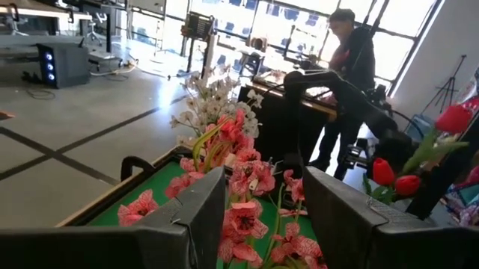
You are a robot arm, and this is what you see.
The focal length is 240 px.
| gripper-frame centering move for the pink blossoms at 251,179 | left 0.3 cm, down 5.2 cm |
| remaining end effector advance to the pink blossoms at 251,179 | 9.0 cm |
